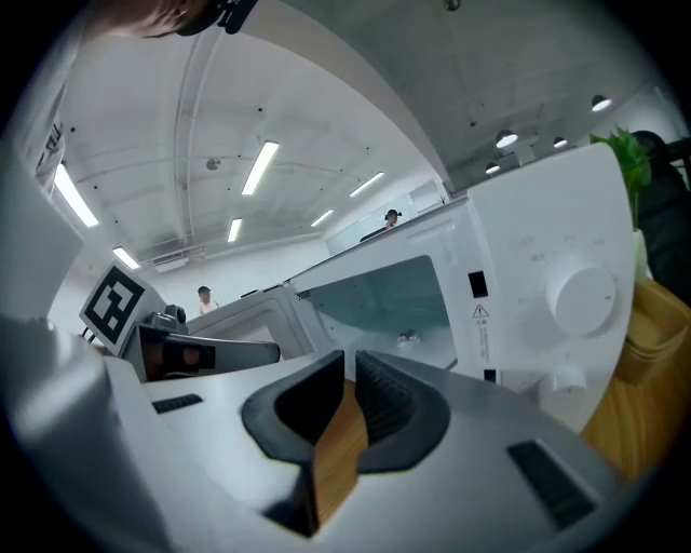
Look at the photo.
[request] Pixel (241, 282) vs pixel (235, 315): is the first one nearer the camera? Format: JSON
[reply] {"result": false}
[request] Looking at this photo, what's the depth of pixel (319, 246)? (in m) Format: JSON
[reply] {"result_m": 5.81}
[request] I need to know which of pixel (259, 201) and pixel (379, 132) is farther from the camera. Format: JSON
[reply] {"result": "pixel (259, 201)"}
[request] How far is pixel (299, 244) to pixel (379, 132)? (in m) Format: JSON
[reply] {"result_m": 4.07}
